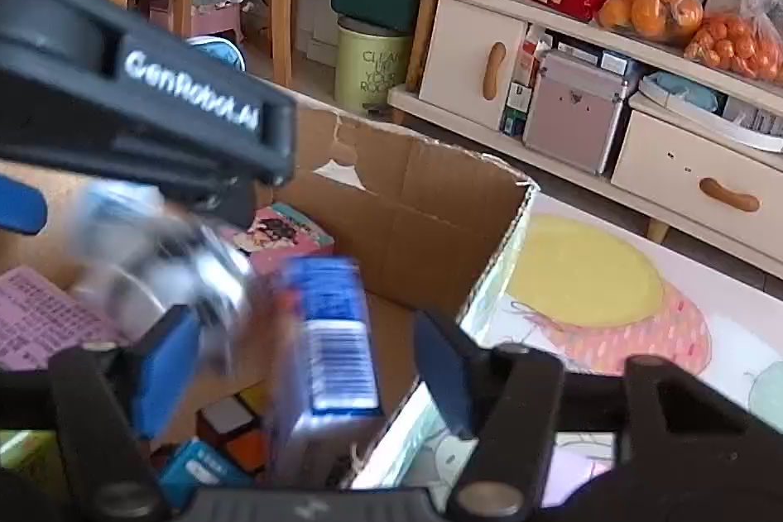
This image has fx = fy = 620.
To get to the pink packet near column 16, row 319, must the barcode near column 343, row 383 move right or left in the picture? Return JSON. Answer: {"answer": "left"}
Is the barcode near column 343, row 383 too wide for gripper fingers that max out at 3.9 centimetres? Return JSON. Answer: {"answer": false}
